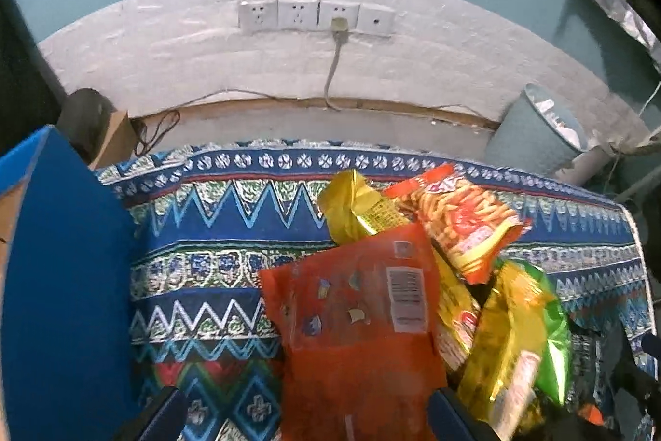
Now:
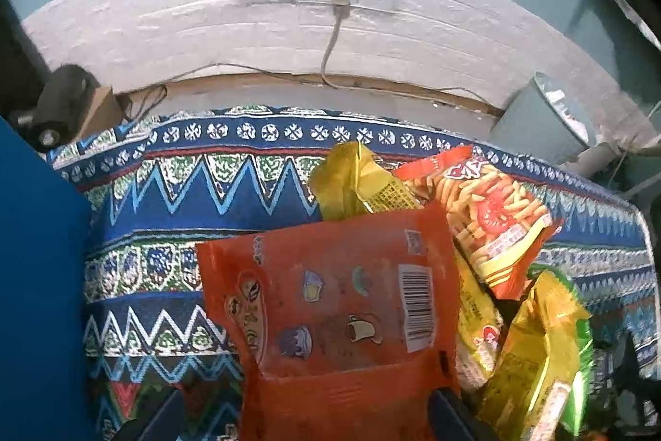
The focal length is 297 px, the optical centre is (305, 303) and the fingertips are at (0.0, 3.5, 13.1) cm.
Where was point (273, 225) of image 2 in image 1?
[291, 236]
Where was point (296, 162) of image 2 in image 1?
[307, 186]
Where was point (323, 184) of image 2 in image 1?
[328, 204]
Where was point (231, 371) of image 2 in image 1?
[259, 351]
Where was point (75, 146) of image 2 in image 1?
[114, 169]
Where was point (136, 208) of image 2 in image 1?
[179, 222]
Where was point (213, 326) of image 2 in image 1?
[245, 315]
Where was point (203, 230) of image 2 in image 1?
[235, 240]
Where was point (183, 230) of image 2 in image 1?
[219, 240]
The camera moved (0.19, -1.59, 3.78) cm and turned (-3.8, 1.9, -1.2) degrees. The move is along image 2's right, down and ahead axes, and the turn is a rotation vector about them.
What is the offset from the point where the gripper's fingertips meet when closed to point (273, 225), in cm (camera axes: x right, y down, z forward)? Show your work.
In image 1: (291, 236)
Lens distortion: too large to triangulate
Depth by eye ≈ 15.1 cm
Right of the camera = (x − centre x) × depth / focal length = (273 − 305) × 15.1 / 297 = -1.6 cm
Down from the camera = (y − centre y) × depth / focal length = (225 − 303) × 15.1 / 297 = -4.0 cm
Offset = (right, down, depth) − fingertips = (-1.6, -4.0, 15.1) − (0.0, 3.5, 13.1) = (-1.6, -7.5, 2.0) cm
Between the fingers? no
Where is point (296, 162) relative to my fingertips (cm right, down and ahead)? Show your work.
In image 1: (307, 186)
Lens distortion: small
Without the rotation = (307, 186) rotated by (3.8, -1.9, 1.2) degrees = (300, 163)
Parallax in x = 300 − 296 = 4 px, too small to triangulate
Depth by eye ≈ 15.4 cm
Right of the camera ≈ -0.5 cm
Down from the camera ≈ -7.9 cm
Offset = (right, down, depth) − fingertips = (-0.5, -7.9, 15.4) − (0.0, 3.5, 13.1) = (-0.5, -11.4, 2.3) cm
Between the fingers? no
